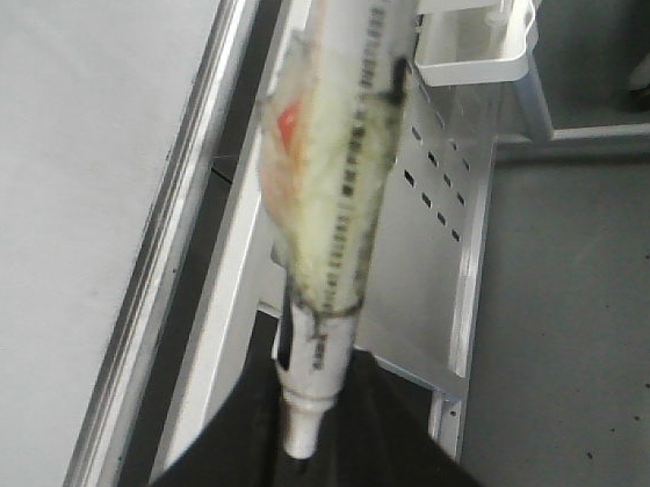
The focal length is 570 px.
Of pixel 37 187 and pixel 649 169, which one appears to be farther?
pixel 649 169

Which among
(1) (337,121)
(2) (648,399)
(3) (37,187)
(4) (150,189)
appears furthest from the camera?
(2) (648,399)

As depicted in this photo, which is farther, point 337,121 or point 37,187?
point 37,187

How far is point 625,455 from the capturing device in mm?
836

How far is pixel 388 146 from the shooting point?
0.087 m

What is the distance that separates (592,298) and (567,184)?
0.670ft

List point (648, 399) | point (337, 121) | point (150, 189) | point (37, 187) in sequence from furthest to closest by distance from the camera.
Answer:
point (648, 399), point (150, 189), point (37, 187), point (337, 121)

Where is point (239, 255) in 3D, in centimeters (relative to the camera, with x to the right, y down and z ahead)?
(-3.8, 0.5, 25.1)

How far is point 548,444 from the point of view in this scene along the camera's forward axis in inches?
34.72

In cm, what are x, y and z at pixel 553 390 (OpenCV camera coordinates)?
(35.1, 22.6, 90.3)

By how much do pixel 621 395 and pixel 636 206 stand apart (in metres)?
0.301

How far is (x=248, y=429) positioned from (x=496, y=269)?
3.195ft

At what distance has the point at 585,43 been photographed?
1.104m

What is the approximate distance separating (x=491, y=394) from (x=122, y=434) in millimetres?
831

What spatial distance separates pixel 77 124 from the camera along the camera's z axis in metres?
0.185

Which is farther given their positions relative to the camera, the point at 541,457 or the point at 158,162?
the point at 541,457

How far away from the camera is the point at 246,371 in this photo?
0.329 ft

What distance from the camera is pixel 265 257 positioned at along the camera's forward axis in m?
0.255

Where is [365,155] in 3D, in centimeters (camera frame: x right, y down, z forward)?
(0.6, -1.3, 8.6)

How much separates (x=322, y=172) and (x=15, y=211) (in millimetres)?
122

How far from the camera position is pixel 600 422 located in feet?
2.832

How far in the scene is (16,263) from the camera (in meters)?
0.169

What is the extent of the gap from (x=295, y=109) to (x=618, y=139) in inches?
40.15
